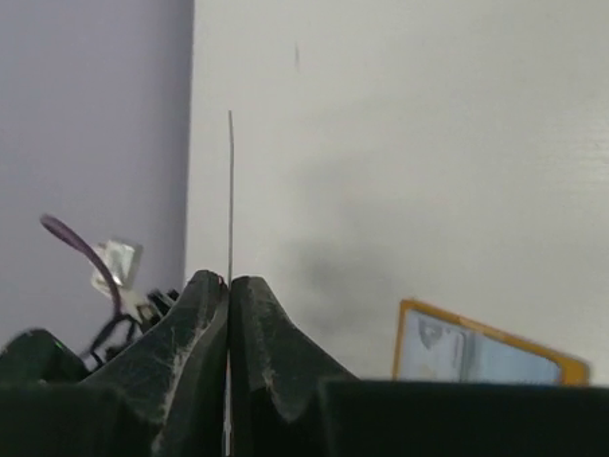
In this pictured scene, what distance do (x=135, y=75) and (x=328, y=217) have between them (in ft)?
1.494

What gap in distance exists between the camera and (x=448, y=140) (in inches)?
19.07

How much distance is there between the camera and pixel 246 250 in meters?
0.736

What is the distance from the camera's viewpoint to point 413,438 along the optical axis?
0.033 m

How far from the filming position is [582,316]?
40.3cm

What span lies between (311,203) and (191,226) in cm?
29.2

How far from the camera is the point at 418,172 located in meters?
0.509

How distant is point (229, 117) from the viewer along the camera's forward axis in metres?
0.764

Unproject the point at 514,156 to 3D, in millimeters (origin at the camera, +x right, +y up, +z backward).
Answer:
(151, 53, -439)

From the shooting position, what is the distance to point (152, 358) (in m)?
0.082

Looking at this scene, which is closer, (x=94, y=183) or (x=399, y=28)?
(x=399, y=28)

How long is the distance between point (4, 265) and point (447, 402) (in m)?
0.854

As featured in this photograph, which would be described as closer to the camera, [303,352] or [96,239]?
[303,352]

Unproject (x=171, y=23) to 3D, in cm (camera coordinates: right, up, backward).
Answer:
(-21.5, 33.1, -90.6)

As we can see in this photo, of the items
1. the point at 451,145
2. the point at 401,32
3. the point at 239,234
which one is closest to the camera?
the point at 451,145

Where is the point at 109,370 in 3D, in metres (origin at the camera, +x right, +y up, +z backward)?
(-0.027, -0.020, -0.080)

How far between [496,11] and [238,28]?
0.386m

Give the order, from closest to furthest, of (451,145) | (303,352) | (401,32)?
(303,352)
(451,145)
(401,32)

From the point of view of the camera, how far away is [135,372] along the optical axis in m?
0.076

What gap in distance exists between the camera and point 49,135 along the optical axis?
80.1 cm

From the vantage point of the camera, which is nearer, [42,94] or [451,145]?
[451,145]

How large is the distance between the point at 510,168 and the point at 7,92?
0.667 metres

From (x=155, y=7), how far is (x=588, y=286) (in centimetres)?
75.3
